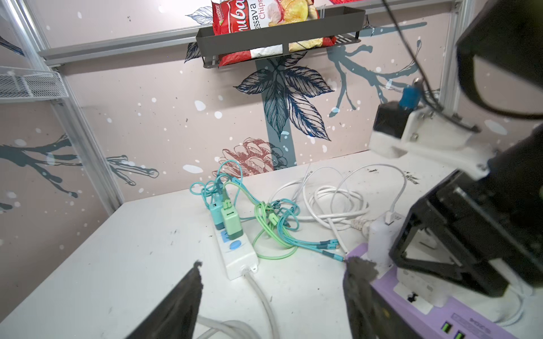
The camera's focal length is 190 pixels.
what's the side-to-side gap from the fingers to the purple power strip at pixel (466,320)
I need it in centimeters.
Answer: right: 20.1
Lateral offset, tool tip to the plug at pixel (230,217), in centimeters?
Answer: left: 6.5
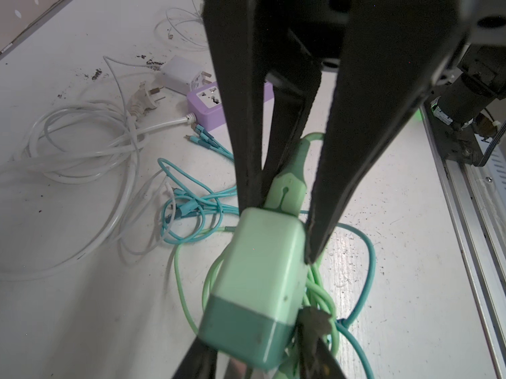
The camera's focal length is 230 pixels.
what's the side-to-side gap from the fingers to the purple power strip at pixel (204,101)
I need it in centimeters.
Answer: left: 6.8
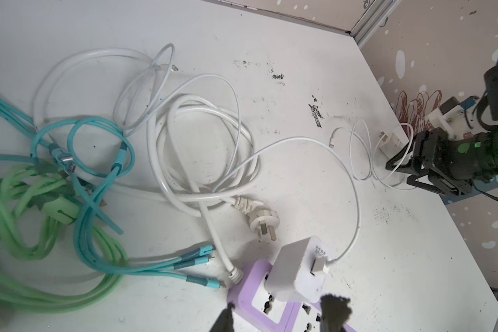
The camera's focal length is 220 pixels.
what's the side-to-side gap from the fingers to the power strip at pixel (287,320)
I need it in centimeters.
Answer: right: 1.3
